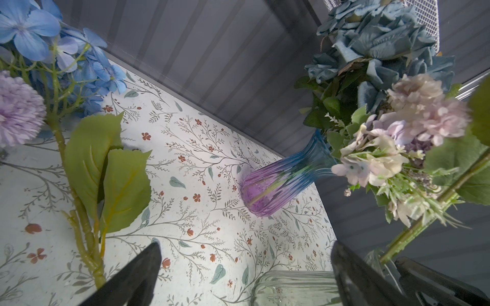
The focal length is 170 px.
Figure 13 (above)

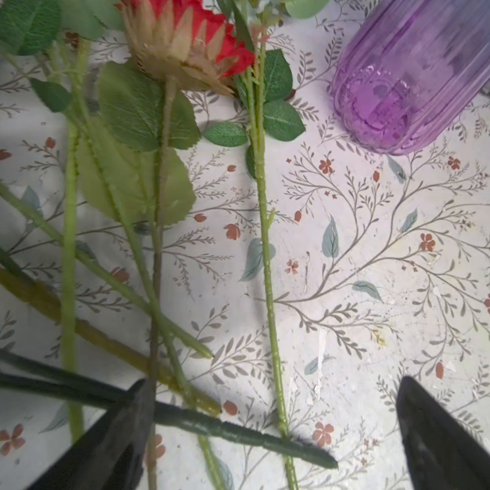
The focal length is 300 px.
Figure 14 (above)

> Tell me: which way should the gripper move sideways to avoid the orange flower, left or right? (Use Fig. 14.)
left
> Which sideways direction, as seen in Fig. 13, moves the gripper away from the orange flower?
right
